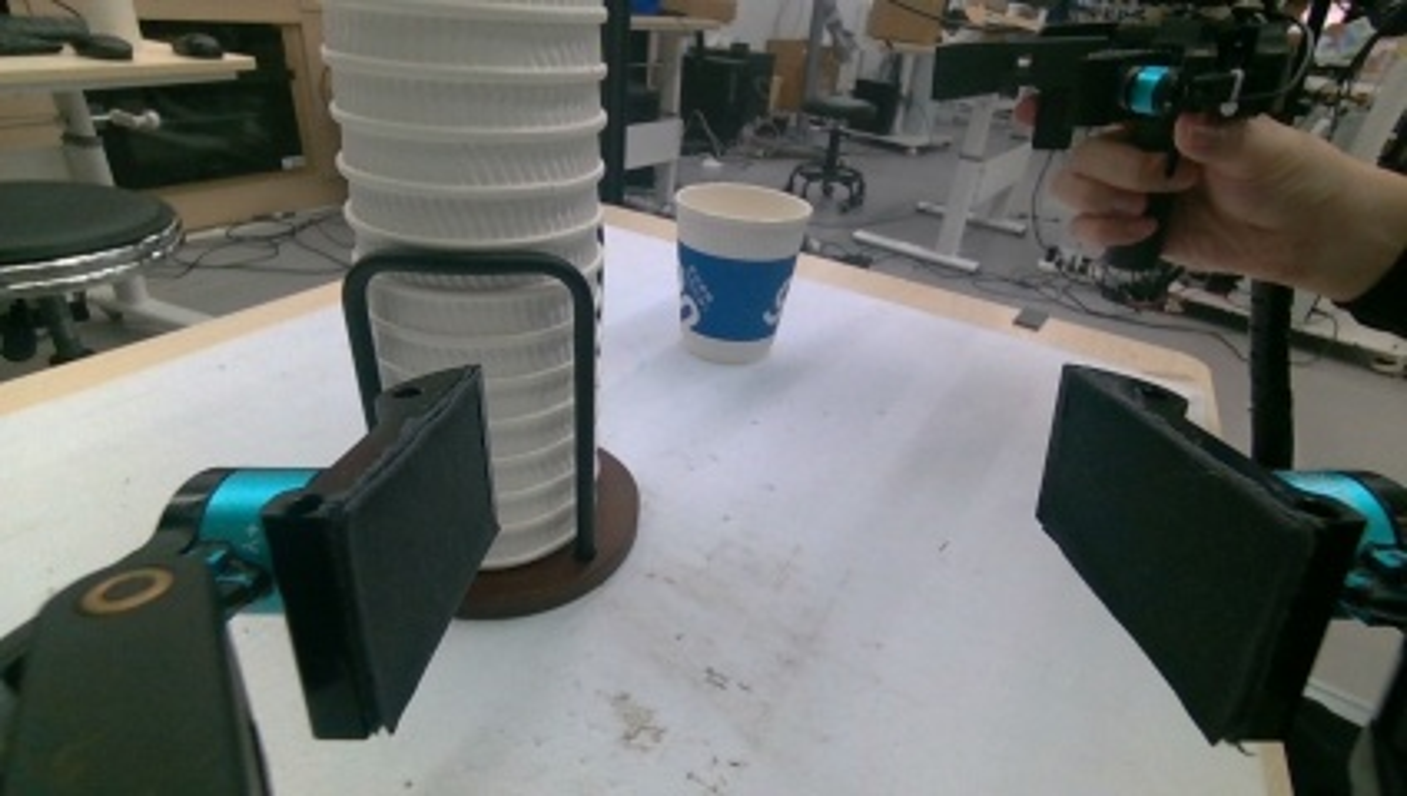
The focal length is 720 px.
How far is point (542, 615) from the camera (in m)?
0.255
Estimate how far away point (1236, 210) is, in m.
0.323
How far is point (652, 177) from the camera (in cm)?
301.5
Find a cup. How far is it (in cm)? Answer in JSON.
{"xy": [731, 280], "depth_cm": 40.4}
